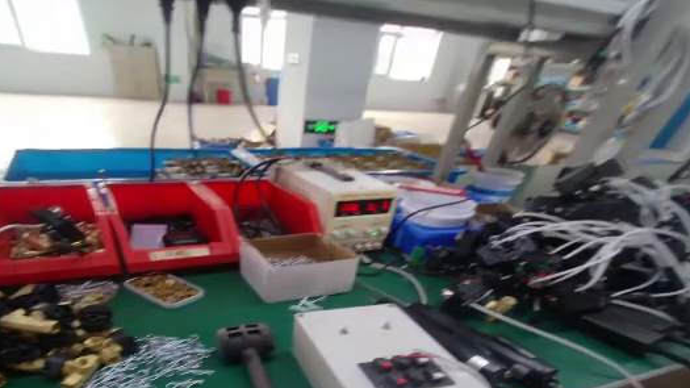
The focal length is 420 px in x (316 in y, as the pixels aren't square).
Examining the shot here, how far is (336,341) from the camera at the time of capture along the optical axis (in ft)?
1.19

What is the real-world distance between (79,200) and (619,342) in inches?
33.88

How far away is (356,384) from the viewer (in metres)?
0.30

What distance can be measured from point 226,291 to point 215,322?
0.10 metres

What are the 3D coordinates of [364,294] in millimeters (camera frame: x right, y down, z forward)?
(32, 183, 584)

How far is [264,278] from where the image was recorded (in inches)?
20.91

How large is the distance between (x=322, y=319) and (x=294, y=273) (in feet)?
0.48

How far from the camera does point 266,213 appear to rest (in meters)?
0.80

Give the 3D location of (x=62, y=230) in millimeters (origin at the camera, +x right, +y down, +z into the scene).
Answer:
(-417, 60, 595)

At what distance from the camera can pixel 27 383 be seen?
31.0cm

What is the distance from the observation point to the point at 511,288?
0.62 metres

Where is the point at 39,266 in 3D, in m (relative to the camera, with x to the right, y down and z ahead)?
(-0.400, 0.111, 0.503)

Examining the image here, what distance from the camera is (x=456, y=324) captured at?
501 millimetres

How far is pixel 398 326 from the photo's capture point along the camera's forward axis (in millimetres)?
404

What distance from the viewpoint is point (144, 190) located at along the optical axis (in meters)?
0.76
